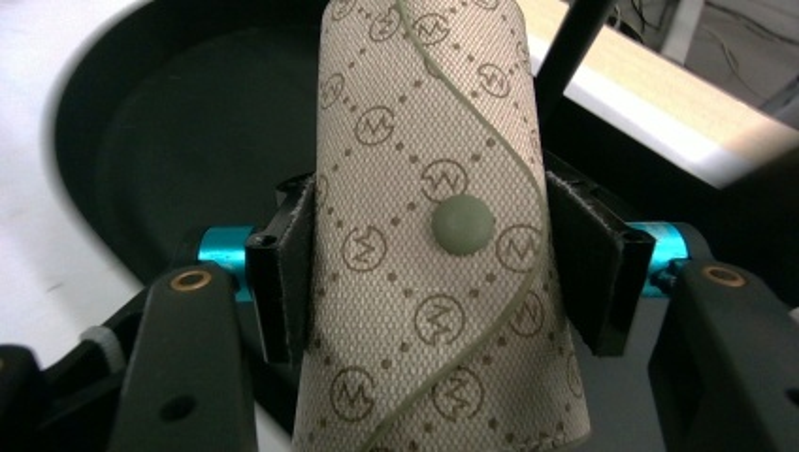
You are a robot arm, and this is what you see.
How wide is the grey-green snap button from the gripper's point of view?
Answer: Approx. 0.012 m.
